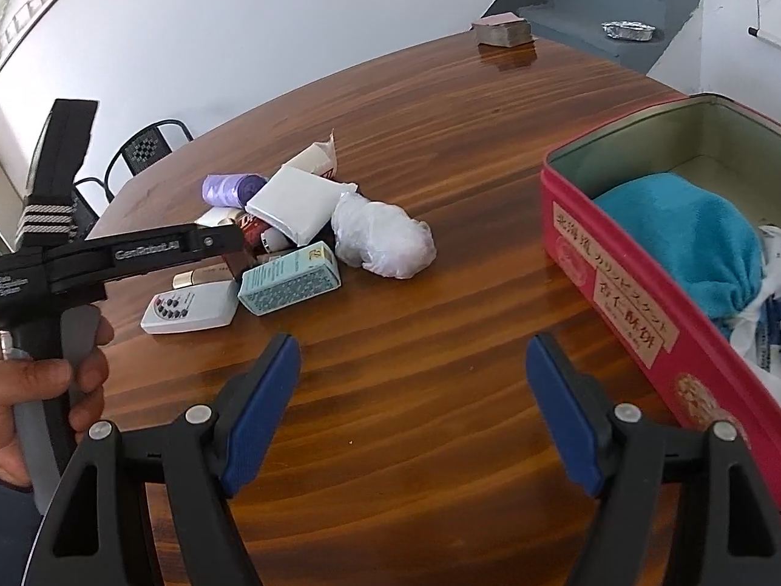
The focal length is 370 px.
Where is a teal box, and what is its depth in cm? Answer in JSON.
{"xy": [289, 287], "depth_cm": 22.6}
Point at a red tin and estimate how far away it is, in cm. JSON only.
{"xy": [620, 305], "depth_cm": 14.5}
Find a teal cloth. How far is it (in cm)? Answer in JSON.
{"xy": [687, 238], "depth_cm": 12.8}
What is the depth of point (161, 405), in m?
0.20
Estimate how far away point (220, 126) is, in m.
0.71
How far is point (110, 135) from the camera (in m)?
1.65
